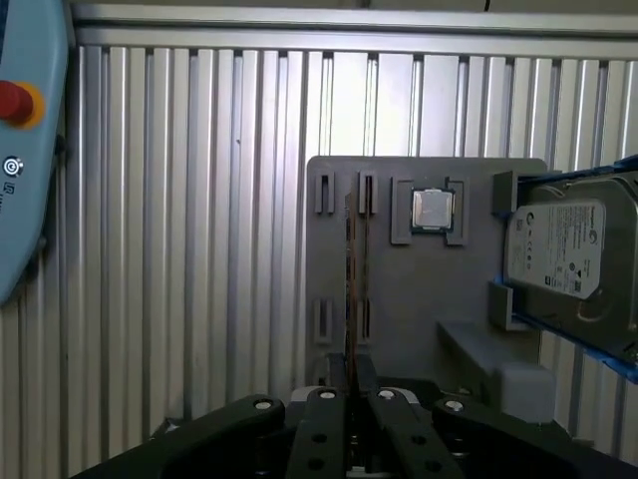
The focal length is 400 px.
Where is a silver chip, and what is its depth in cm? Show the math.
Location: (433, 205)
Opposite edges: (432, 228), (433, 188)
Size in pixels = sqrt((433 - 432)^2 + (228 - 188)^2) = 40 px
Physical size: about 3.3 cm
Depth = focal length * physical size / size in pixels = 400 * 3.3 / 40 = 33.0 cm
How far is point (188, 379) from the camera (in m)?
0.36
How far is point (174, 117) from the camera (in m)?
0.35
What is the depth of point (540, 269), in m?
0.28
